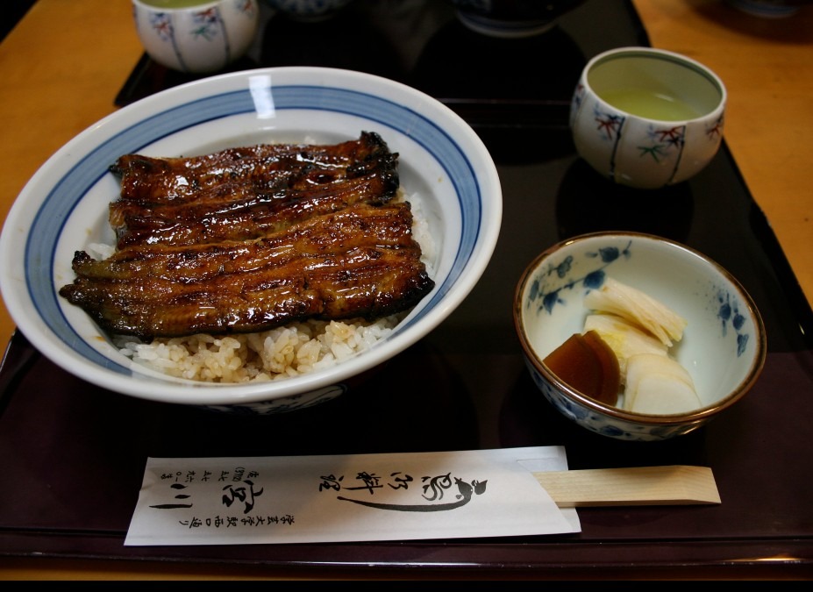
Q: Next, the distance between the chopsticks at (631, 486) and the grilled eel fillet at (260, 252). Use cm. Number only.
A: 17.4
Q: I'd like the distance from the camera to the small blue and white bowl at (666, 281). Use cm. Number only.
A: 35.1
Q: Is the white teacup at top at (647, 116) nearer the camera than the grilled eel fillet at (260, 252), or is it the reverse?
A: grilled eel fillet
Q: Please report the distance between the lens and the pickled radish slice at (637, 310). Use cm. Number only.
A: 33.0
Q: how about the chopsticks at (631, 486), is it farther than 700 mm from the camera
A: nope
